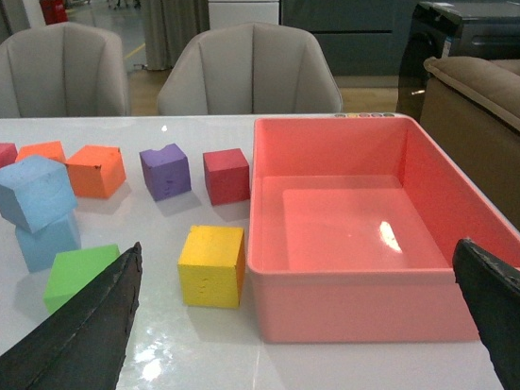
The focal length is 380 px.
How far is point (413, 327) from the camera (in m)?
0.346
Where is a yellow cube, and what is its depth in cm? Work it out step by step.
Pixel: (211, 258)
Opposite edges: (209, 305), (213, 225)
Size in pixels = √((213 - 209)² + (305 - 225)²) = 80 px
True size ≈ 8.5 cm
Distance = focal length · true size / size in pixels = 380 · 8.5 / 80 = 40.4 cm
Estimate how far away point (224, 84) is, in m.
1.058
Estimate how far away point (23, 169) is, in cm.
42.0
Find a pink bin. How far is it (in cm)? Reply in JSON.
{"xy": [362, 210], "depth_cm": 54.5}
